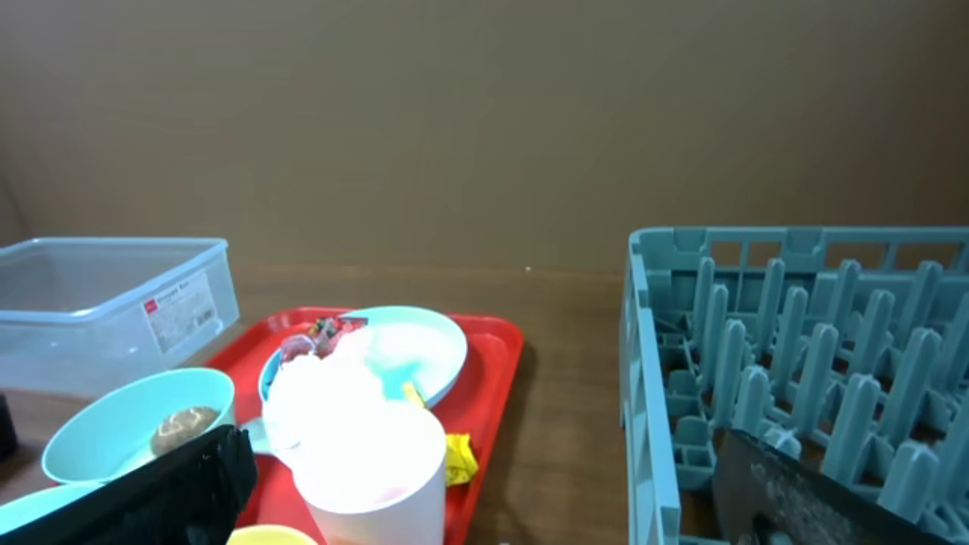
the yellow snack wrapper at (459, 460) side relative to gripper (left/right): left
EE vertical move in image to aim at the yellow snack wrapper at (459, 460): down
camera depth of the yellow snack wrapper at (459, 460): 13.0 inches
